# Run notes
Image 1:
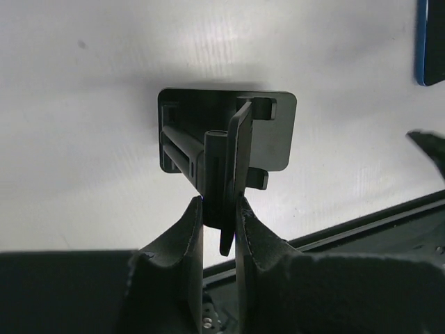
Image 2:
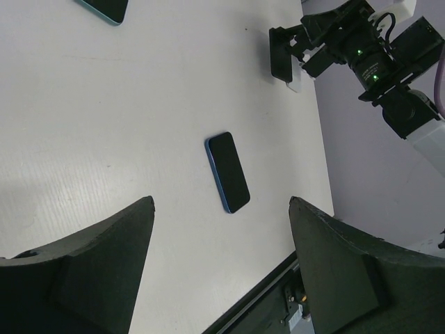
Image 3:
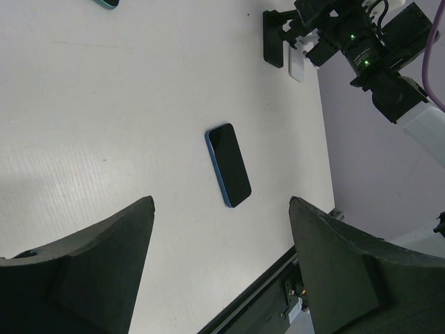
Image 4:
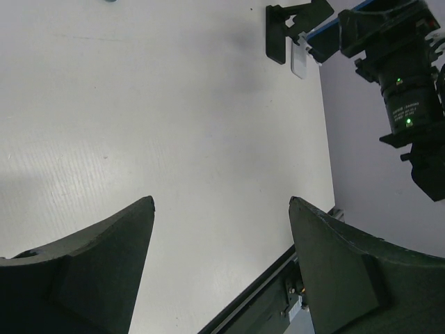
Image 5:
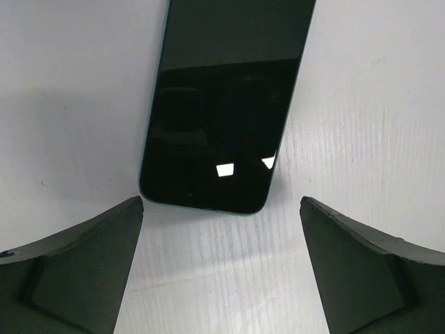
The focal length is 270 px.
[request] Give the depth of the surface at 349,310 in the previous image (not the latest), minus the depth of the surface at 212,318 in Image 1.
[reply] -30.3 cm.
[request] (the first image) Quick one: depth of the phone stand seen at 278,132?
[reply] 23.1 cm.
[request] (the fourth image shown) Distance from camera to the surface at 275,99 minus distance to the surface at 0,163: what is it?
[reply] 35.3 cm.
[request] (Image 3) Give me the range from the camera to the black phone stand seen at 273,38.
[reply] 61.7 cm.
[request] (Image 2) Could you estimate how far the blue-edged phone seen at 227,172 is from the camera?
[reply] 51.2 cm.
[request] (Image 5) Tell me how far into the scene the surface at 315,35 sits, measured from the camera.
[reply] 14.5 cm.
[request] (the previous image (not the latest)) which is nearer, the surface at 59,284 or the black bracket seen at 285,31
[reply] The surface at 59,284.
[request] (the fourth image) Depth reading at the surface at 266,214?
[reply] 57.8 cm.
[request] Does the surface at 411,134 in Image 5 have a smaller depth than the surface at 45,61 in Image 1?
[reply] Yep.
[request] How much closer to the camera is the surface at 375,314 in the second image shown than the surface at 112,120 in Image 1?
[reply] 17.6 cm.
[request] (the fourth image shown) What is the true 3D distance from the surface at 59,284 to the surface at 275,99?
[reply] 59.6 cm.
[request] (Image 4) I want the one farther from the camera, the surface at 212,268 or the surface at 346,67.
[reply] The surface at 346,67.
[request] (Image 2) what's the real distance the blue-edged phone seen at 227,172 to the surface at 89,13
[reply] 31.9 cm.
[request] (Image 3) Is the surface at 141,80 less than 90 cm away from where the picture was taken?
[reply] Yep.
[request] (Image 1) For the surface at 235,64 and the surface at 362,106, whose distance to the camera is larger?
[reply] The surface at 362,106.
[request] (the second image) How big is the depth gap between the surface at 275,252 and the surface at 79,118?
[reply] 29.0 cm.
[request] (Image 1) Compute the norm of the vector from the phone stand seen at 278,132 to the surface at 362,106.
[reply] 13.7 cm.
